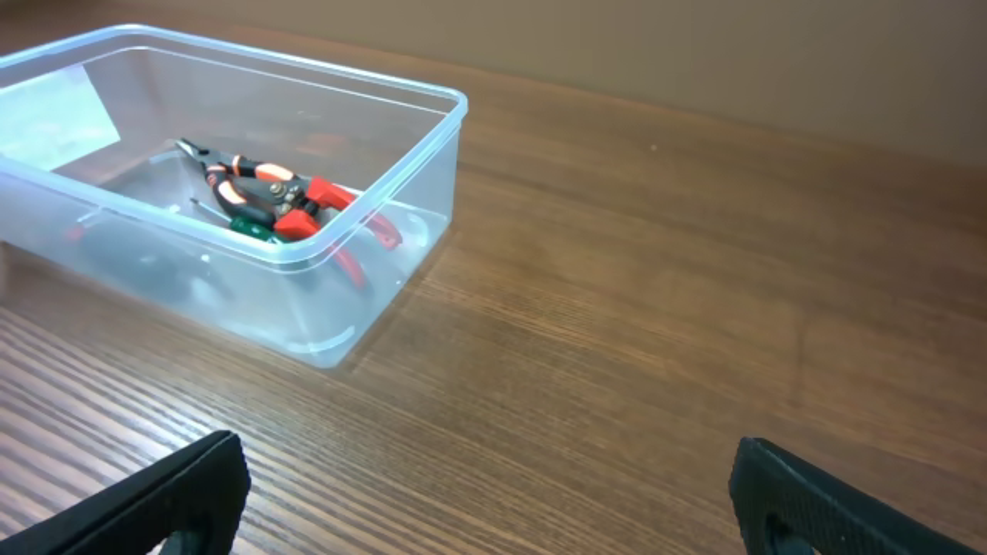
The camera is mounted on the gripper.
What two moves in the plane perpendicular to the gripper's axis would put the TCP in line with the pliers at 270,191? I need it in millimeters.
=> left 167 mm, down 28 mm
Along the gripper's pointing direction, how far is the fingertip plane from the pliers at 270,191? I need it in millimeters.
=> approx. 297 mm
